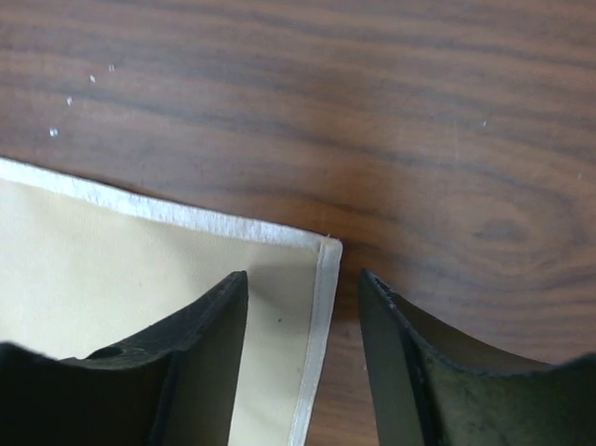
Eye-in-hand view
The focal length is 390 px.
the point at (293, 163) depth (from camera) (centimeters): 15
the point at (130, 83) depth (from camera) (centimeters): 15
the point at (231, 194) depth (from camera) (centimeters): 15
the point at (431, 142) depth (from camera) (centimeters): 14
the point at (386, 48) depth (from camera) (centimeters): 14
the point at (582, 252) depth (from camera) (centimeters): 15
